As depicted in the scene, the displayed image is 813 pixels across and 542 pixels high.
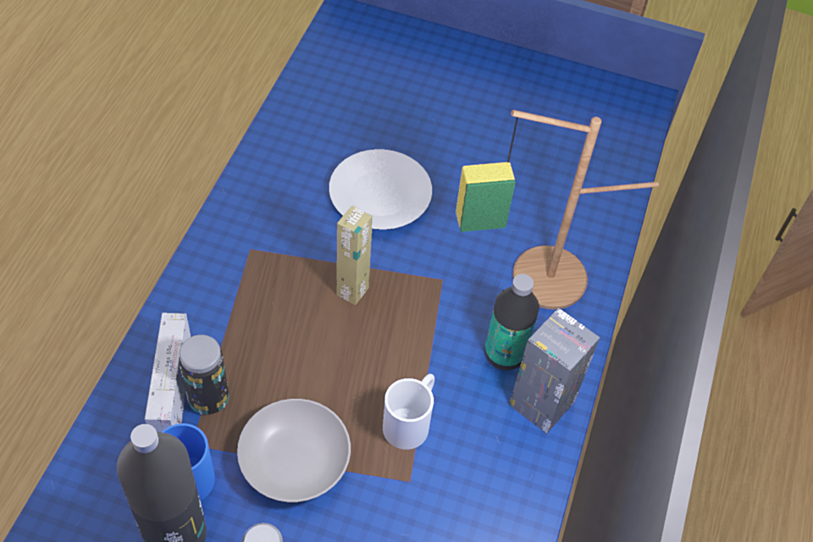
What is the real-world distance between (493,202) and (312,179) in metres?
0.469

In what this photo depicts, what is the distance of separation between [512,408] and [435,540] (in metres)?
0.249

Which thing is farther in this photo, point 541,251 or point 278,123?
point 278,123

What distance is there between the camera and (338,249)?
5.397ft

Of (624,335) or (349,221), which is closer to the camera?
(349,221)

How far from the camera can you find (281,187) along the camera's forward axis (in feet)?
6.162

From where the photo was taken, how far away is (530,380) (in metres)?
1.560

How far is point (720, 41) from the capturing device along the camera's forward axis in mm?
3520

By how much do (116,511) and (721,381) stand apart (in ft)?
5.770

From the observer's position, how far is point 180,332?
1590 millimetres

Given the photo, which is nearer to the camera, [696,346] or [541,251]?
[696,346]

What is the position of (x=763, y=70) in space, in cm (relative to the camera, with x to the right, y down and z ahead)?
(52.0, -29.2, 154.3)

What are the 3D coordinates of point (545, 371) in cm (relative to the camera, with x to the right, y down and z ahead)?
(19.9, 14.3, 151.4)

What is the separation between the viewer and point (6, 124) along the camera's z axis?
10.270 ft

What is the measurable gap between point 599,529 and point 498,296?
1.502ft

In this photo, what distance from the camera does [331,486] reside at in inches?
59.96

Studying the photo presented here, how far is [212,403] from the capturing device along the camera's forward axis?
5.194 feet
